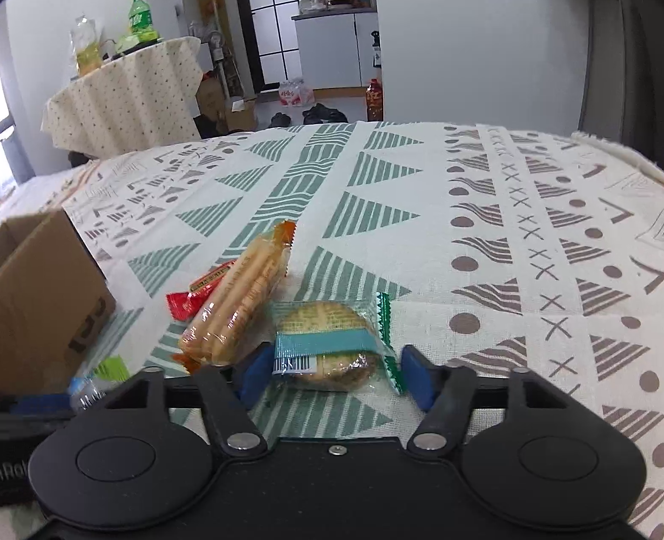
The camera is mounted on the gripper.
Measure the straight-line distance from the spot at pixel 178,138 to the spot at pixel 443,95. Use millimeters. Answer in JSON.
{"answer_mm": 1043}
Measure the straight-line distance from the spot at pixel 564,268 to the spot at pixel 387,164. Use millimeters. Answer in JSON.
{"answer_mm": 202}
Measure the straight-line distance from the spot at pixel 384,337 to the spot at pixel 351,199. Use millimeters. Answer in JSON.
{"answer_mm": 150}
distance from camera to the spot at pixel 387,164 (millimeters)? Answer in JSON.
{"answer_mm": 311}
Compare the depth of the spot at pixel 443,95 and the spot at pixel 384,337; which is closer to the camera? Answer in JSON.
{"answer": "spot at pixel 384,337"}
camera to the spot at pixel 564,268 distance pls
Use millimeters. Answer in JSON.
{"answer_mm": 173}
